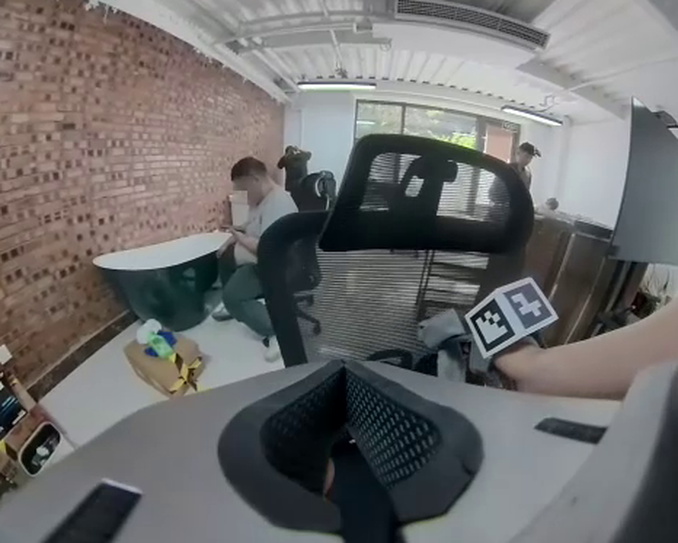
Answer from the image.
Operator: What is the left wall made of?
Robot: The left wall is made of reddish brick.
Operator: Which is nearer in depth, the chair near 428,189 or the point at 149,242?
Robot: the chair near 428,189
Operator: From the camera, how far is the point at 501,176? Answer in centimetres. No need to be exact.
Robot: about 26 cm
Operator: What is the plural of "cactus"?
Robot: The plural of "cactus" is "cacti", though "cactuses" is also accepted.
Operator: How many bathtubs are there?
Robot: There is one bathtub.
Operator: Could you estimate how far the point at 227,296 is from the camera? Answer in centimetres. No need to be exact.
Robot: about 122 cm
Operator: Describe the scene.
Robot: A black mesh office chair stands in the middle of the view, with a forearm reaching in from the right beside a cube printed with black and white markers. On the left, a person in a light top sits by a dark green tub with a white interior, near a brown package on the floor. More people are in the background near a large window.
